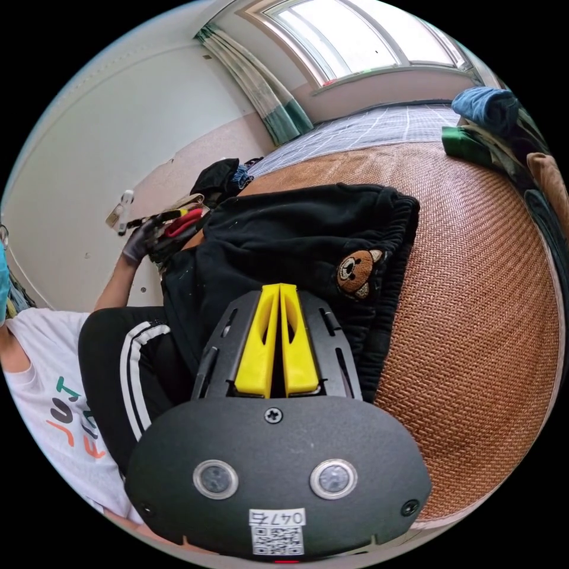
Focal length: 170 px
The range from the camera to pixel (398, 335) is 11.3 cm.
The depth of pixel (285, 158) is 76.8 cm.
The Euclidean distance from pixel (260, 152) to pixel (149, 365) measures 222.5 cm.
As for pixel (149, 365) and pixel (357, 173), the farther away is pixel (357, 173).
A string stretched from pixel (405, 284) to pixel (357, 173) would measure 31.4 cm.
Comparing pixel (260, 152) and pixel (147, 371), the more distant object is pixel (260, 152).
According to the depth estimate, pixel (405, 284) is 13.3 cm from the camera.
